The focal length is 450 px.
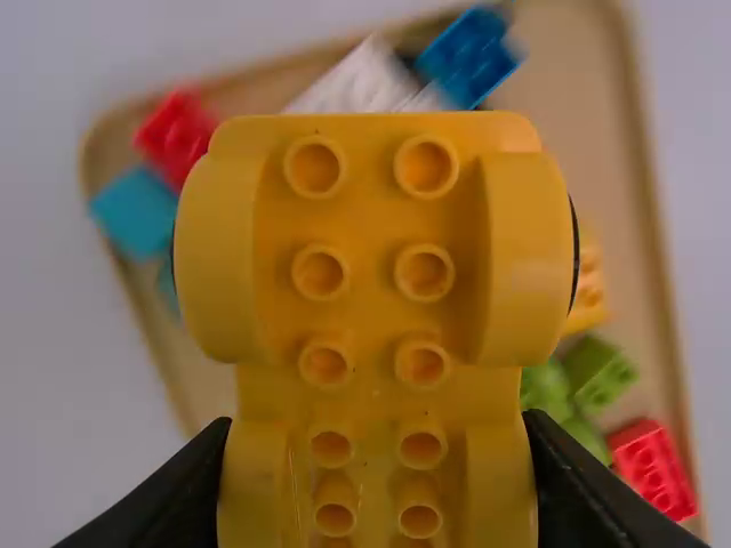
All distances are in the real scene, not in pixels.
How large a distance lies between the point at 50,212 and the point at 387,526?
0.232 m

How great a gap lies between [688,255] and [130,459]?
331 millimetres

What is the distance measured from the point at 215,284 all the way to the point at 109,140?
199 mm

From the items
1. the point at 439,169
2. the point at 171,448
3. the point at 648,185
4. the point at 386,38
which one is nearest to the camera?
the point at 439,169

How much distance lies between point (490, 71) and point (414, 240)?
6.14 inches

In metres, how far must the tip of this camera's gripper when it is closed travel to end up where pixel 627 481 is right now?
0.230

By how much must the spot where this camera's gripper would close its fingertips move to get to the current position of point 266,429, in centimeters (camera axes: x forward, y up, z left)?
(-1.9, 0.9, 1.9)

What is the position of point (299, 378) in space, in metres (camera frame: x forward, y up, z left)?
(0.074, -0.017, 0.013)

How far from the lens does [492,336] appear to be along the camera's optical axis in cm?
6.4

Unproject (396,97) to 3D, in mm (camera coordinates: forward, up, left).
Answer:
(202, 82, -10)

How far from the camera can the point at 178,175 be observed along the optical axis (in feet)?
0.646

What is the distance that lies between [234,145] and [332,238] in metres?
0.021

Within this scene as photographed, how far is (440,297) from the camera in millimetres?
65

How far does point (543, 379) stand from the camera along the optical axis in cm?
22.0

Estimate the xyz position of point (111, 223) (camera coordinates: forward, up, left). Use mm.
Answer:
(193, 24, 115)

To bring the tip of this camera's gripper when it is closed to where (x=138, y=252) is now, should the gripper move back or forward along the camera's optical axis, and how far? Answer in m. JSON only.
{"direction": "forward", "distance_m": 0.102}

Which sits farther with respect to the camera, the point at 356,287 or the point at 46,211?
the point at 46,211

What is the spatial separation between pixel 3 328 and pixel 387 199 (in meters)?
0.265

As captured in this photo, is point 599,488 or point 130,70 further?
point 130,70

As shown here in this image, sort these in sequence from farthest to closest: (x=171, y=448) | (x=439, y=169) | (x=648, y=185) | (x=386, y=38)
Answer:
(x=171, y=448)
(x=648, y=185)
(x=386, y=38)
(x=439, y=169)

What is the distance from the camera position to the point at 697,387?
256mm

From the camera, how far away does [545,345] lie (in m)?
0.065

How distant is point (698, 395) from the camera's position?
0.257 meters

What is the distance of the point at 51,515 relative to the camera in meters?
0.259

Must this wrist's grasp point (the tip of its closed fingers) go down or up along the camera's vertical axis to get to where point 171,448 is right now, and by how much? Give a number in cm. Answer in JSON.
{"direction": "down", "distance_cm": 6.2}

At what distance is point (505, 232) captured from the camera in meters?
0.060
